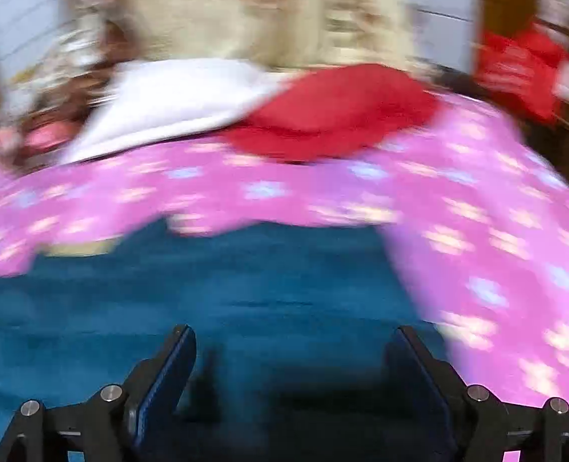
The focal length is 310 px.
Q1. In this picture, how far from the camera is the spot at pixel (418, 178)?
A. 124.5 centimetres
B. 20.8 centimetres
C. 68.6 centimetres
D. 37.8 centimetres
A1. D. 37.8 centimetres

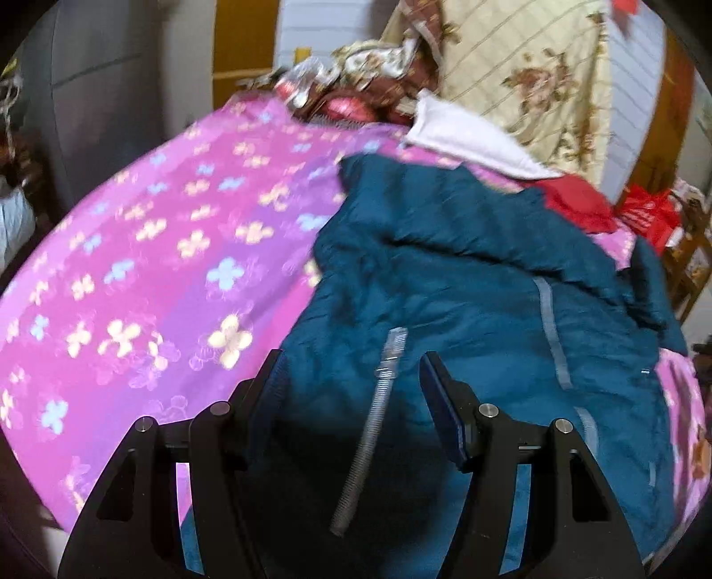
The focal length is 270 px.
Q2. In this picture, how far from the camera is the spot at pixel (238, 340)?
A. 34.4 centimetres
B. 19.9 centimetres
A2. B. 19.9 centimetres

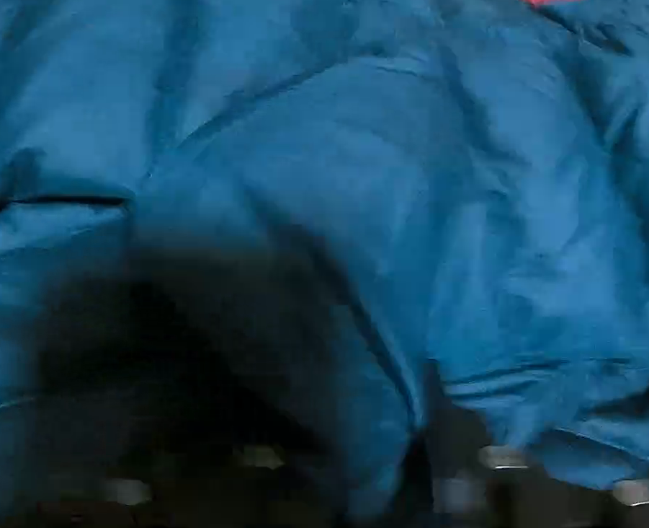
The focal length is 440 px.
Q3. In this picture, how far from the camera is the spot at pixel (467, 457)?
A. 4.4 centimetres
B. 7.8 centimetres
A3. B. 7.8 centimetres

